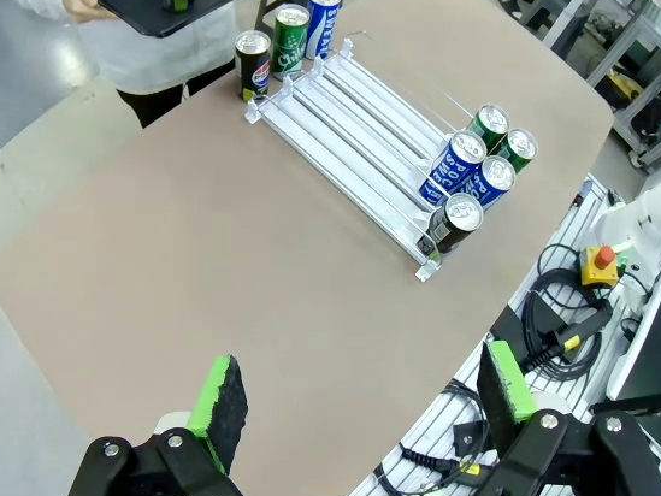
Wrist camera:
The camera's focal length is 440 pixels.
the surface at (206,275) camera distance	23 inches
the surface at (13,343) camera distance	48 inches
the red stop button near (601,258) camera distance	30 inches
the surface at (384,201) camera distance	26 inches
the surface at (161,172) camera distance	24 inches
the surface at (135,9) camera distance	20 inches
